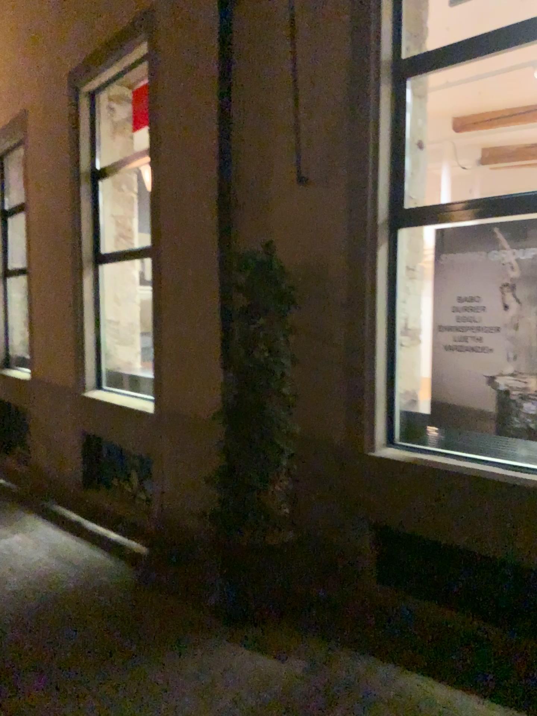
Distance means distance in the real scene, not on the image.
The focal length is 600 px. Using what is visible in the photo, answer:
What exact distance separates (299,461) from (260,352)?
2.50 ft

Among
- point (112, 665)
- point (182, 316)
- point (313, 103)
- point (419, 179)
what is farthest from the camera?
point (182, 316)

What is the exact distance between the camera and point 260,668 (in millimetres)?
2910

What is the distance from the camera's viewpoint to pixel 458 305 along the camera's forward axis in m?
3.29

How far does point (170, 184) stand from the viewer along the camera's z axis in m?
4.64

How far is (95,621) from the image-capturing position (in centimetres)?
348

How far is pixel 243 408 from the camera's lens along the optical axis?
3.43 metres

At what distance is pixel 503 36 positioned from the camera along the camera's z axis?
3057mm

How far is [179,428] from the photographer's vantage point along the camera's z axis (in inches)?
184

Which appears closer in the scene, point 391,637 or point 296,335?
point 391,637

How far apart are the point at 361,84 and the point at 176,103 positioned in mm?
1689

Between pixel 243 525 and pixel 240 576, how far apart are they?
30cm

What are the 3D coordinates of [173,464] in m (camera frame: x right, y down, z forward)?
(-0.74, 0.89, 4.71)

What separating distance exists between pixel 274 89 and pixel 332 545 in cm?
287

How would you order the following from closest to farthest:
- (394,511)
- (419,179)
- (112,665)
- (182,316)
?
(112,665)
(394,511)
(419,179)
(182,316)

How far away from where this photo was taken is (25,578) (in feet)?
13.4

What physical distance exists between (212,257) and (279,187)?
0.78 metres

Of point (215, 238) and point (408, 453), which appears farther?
point (215, 238)

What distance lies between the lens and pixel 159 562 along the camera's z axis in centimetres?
419

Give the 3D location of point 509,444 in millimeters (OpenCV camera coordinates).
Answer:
(1268, 496, 3154)

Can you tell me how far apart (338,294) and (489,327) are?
2.91 ft

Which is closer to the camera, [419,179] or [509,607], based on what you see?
[509,607]

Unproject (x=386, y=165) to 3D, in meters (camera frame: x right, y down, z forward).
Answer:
(0.68, -1.06, 3.44)
